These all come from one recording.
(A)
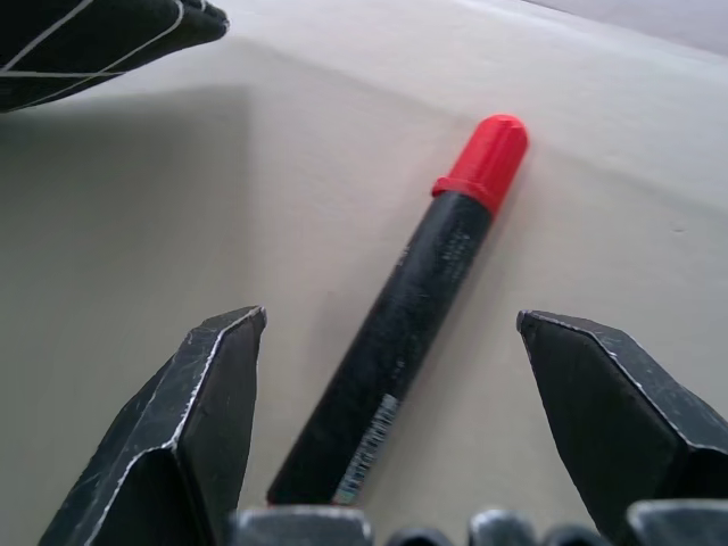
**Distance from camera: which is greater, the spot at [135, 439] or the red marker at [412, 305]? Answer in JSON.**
{"estimate": "red marker at [412, 305]"}

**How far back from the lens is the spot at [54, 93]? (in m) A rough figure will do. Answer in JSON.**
{"estimate_m": 0.14}

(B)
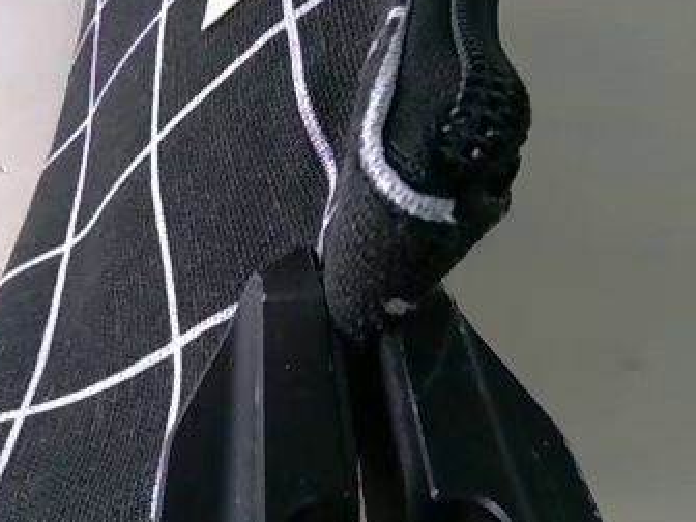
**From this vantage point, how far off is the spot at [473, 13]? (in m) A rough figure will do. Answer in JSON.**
{"estimate_m": 0.08}

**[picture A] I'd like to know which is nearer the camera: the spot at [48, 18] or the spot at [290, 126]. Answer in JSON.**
{"estimate": "spot at [48, 18]"}

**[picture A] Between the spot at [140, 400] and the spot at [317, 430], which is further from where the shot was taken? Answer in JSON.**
{"estimate": "spot at [317, 430]"}

